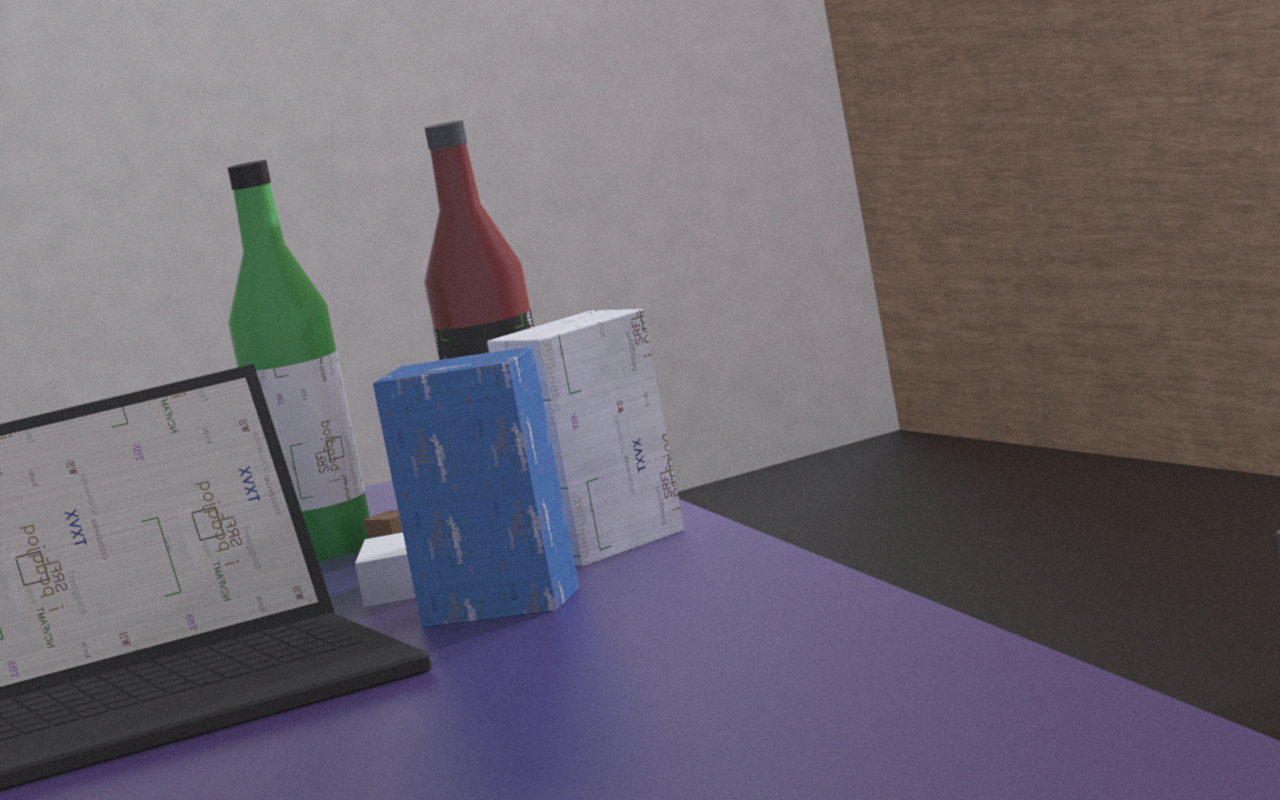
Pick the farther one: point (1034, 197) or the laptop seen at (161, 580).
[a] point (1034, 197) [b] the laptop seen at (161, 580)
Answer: [a]
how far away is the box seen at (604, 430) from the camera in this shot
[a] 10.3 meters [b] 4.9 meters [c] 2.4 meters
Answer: [c]
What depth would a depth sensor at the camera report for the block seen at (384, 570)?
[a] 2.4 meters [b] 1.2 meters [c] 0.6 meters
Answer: [a]
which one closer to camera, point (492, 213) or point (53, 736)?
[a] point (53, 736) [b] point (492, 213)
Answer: [a]
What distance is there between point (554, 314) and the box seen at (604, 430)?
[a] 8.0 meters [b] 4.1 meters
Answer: [b]
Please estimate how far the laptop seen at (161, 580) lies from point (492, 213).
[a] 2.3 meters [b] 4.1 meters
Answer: [b]
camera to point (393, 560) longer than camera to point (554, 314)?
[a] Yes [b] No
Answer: [b]
